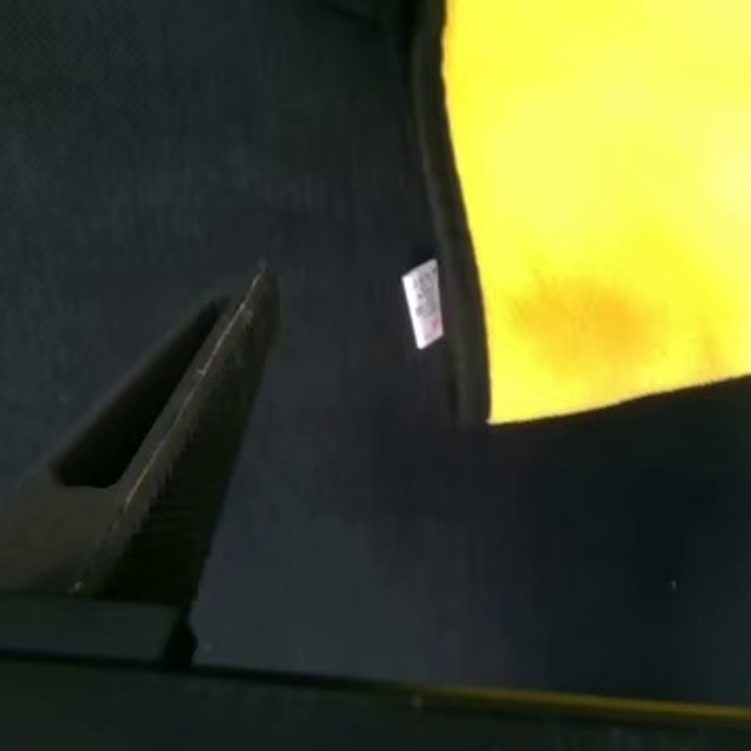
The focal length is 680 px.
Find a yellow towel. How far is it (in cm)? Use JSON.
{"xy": [741, 159], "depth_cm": 20.2}
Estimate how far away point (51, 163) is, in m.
0.183
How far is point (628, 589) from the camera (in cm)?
23.7
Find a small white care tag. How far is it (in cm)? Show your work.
Location: (420, 280)
Endpoints: (419, 265), (426, 344)
Span in the image = sqrt((426 - 419)^2 + (344 - 265)^2) = 79 px
Actual span: about 2.4 cm
Distance = focal length * actual span / span in the image = 680 * 2.4 / 79 = 20.7 cm
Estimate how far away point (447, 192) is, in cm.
19.2
